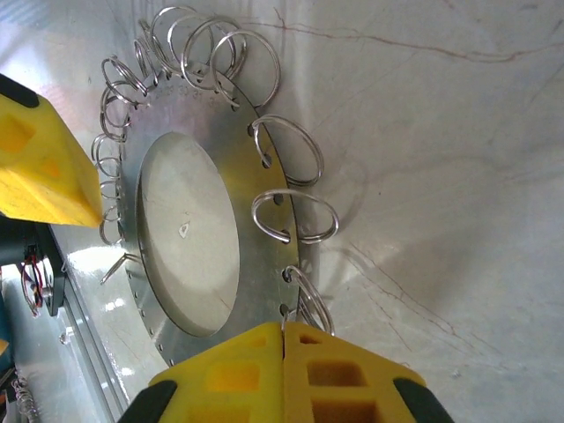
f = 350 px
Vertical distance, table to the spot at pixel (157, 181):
0.000 metres
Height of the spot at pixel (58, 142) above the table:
0.049 metres
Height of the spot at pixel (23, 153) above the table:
0.058 metres
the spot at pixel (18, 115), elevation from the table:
0.057 metres
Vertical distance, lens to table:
0.075 metres
